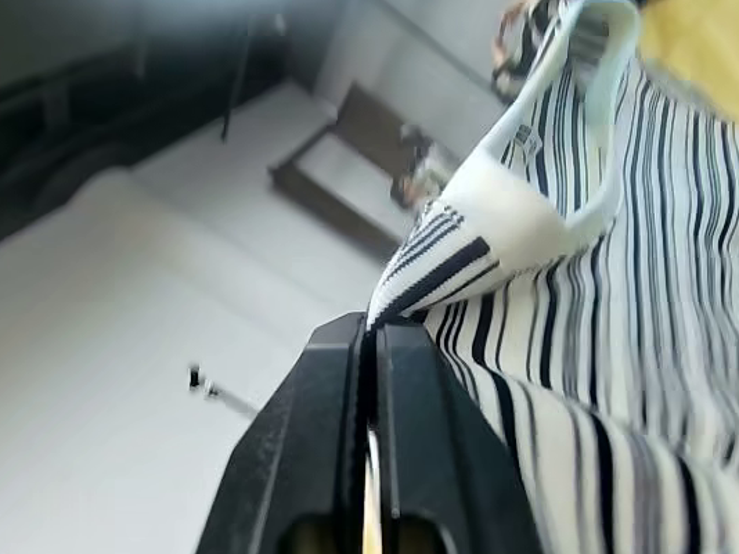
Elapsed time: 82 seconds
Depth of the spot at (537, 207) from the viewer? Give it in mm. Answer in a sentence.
The camera's distance to the spot at (537, 207) comes out to 99 mm.
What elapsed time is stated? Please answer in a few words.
82 seconds
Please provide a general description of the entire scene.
The photo is a tilted view in which a dark gripper at the bottom holds part of a piece of striped fabric. The fabric is white with dark stripes and fills much of the right side. The background is blurred, with pale surfaces, a dark area at the upper left and a patch of yellow at the upper right.
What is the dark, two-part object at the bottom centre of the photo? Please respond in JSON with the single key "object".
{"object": "gripper"}
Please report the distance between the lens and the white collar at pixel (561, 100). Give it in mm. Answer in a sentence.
The estimated depth of the white collar at pixel (561, 100) from the camera is 140 mm.
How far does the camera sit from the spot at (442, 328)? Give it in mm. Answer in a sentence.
From the lens, the spot at (442, 328) is about 100 mm away.
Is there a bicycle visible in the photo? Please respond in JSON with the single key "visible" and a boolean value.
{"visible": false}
